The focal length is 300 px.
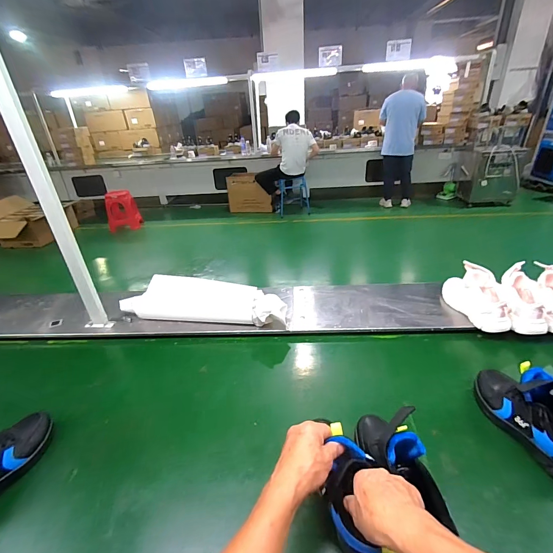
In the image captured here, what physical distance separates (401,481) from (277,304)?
1.789ft

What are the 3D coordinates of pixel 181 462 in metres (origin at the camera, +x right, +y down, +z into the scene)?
(-0.187, 0.367, 0.602)

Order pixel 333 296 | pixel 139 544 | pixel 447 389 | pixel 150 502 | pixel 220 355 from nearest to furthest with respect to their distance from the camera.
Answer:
pixel 139 544 → pixel 150 502 → pixel 447 389 → pixel 220 355 → pixel 333 296

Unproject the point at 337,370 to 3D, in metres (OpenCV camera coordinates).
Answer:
(0.152, 0.234, 0.760)

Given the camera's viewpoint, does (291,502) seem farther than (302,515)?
No

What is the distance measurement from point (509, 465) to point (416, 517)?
0.385m

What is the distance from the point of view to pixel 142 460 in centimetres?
60.9

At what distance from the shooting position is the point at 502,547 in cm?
46.8

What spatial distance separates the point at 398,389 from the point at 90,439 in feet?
2.255

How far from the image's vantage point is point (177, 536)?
0.490 meters

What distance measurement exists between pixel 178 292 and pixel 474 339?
3.008 feet

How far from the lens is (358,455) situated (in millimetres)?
475

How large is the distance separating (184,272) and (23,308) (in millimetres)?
1841

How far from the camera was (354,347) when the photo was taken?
2.690 ft

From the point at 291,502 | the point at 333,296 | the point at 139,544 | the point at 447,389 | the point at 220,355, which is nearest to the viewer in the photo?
the point at 291,502

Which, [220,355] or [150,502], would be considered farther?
[220,355]

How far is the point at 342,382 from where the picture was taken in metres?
0.731

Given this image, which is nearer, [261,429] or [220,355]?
[261,429]

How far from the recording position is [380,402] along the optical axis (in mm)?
692

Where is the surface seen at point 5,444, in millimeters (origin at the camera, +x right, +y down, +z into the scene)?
(-517, 321, 580)

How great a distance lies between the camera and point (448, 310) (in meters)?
0.965

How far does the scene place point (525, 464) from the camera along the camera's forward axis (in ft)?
1.838

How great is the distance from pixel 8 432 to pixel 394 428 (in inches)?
28.64
